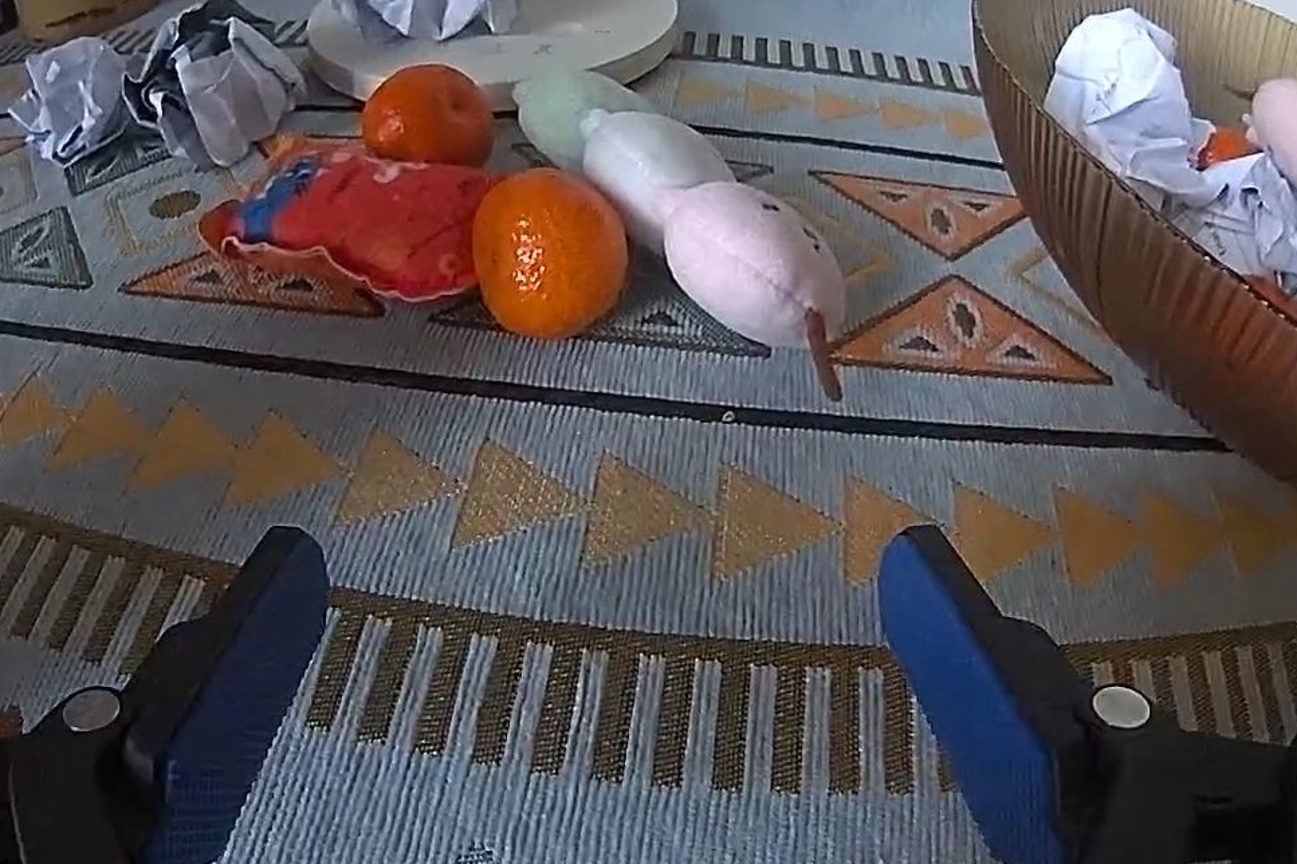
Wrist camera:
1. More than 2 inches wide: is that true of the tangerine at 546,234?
no
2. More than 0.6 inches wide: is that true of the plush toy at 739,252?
yes
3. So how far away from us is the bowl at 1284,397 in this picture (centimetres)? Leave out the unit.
11.7
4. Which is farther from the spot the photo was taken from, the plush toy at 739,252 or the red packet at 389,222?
red packet
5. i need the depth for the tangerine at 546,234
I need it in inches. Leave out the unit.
7.1
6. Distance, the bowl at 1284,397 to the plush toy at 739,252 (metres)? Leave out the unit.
0.119
